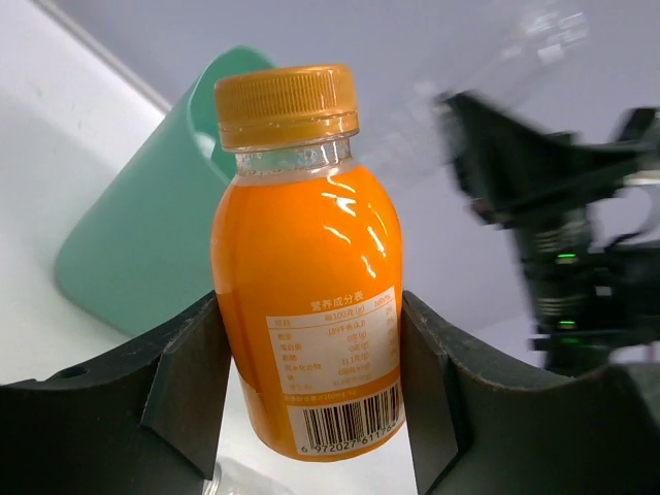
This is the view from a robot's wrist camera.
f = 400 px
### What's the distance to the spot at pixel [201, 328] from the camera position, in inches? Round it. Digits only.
4

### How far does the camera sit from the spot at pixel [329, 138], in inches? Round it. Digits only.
4

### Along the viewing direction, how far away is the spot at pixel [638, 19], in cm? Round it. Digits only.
55

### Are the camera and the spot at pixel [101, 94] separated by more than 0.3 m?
yes

